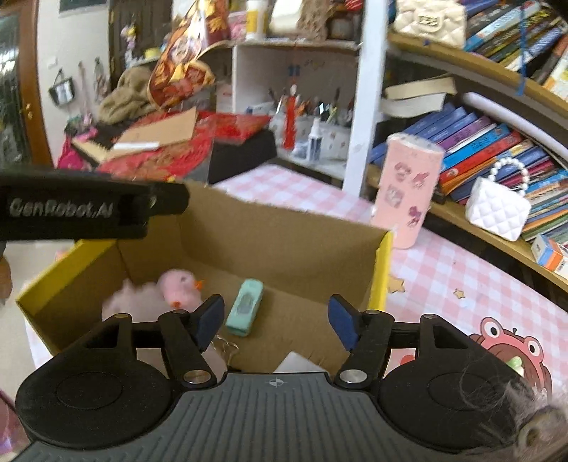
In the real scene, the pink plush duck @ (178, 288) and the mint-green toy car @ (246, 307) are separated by 7.1 cm, point to point.
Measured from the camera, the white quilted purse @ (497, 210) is 33.8 cm away.
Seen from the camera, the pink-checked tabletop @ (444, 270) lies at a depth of 34.5 cm.
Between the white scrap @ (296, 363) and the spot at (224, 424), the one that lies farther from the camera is the white scrap @ (296, 363).
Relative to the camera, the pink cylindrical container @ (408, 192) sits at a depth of 32.8 cm.
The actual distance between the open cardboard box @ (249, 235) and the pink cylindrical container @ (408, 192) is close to 22.4 cm.
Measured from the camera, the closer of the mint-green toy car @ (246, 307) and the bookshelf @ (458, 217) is the mint-green toy car.
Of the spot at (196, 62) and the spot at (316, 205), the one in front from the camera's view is the spot at (316, 205).
